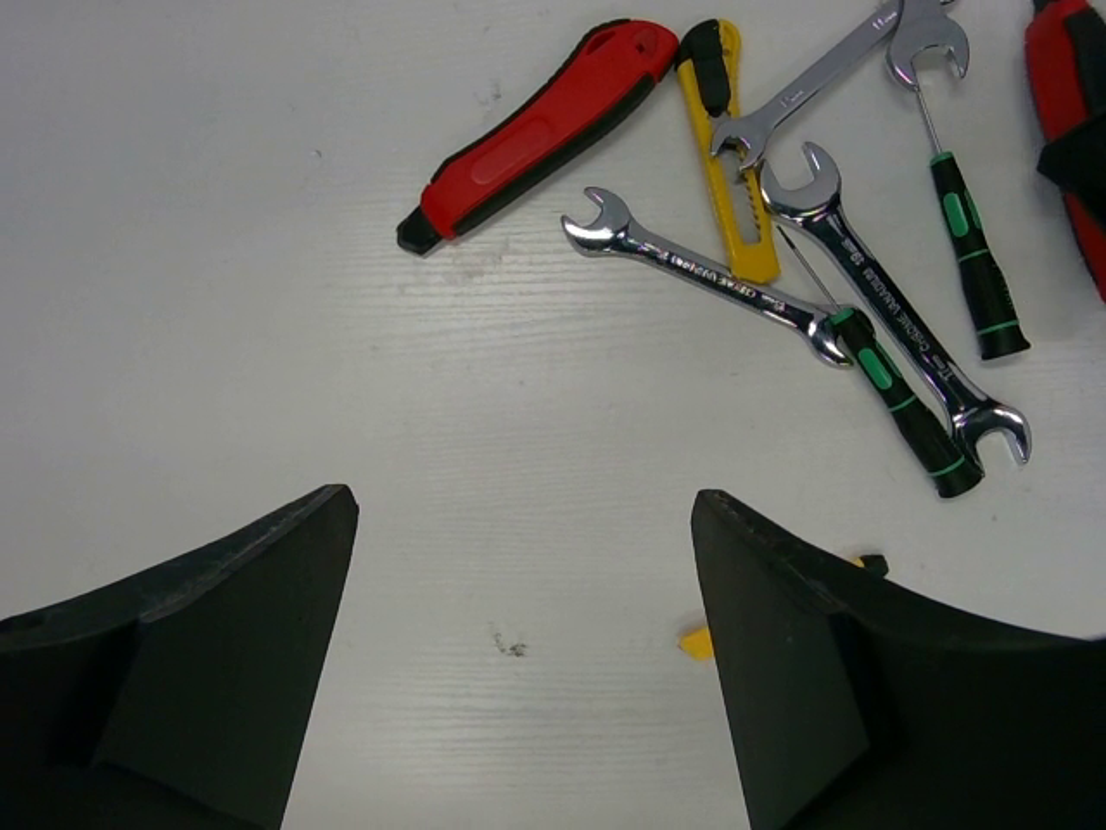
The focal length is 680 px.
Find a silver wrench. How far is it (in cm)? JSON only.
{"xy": [616, 234], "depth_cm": 32.3}
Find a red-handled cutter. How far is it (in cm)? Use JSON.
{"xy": [624, 56], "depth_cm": 30.8}
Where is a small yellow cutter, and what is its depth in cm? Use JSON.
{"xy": [709, 56], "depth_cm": 31.3}
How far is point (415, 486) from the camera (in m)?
0.333
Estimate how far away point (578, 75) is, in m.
0.310
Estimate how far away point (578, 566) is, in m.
0.325
